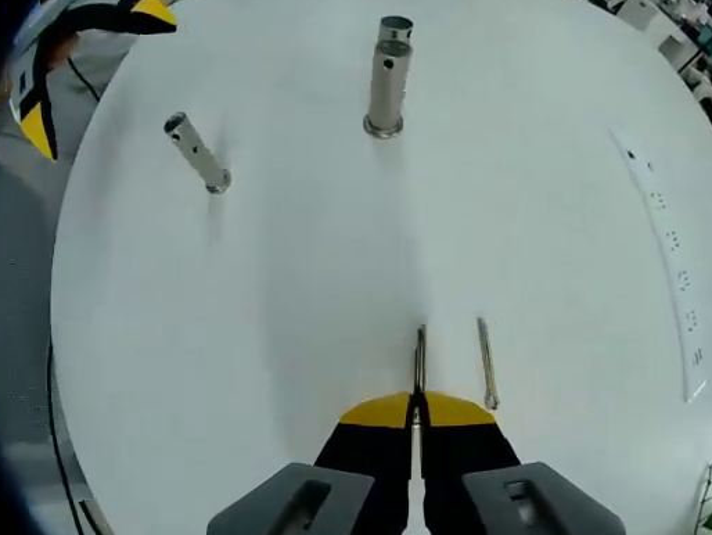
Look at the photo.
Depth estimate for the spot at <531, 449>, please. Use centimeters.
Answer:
12.8 centimeters.
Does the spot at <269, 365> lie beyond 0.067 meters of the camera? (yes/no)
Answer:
Yes.
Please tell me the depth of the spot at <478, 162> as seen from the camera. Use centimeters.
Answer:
17.3 centimeters.
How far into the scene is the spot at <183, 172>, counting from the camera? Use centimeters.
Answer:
17.8 centimeters.
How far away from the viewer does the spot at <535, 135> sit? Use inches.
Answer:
7.1 inches.
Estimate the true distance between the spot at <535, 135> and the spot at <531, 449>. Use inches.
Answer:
8.9 inches.
